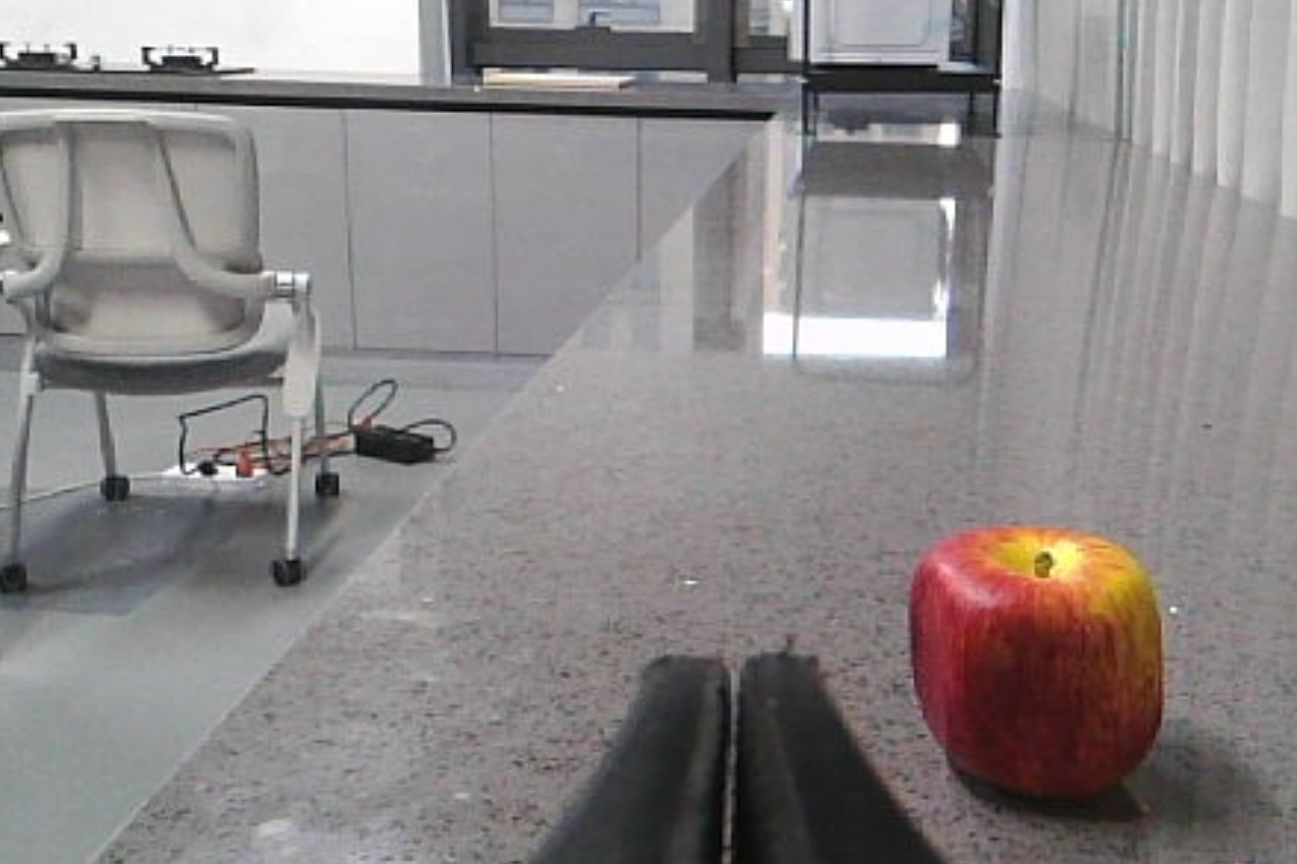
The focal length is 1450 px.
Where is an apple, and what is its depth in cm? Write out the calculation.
Pixel: (1036, 662)
Edge pixels: (1036, 529), (1036, 797)
Apparent span = 797 − 529 = 268 px
Actual span ≈ 7.4 cm
Depth = focal length × actual span ÷ apparent span = 1450 × 7.4 ÷ 268 = 40.0 cm
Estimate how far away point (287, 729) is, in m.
0.432
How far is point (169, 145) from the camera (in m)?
2.488
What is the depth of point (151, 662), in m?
2.410
